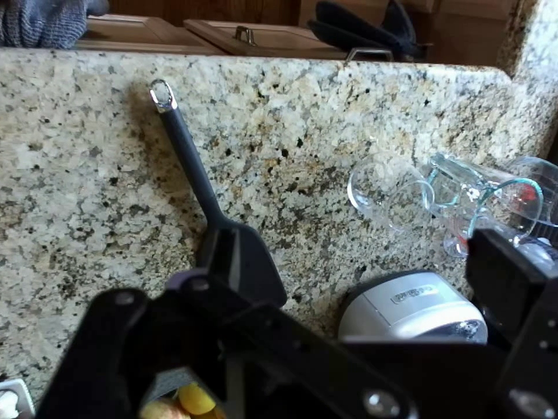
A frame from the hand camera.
The spot at pixel column 411, row 304 appears at a camera distance of 616mm.
The camera is separated from the spot at pixel column 337, row 184 by 573mm.
The distance from the camera to the spot at pixel column 547, row 61 comes out to 618mm.
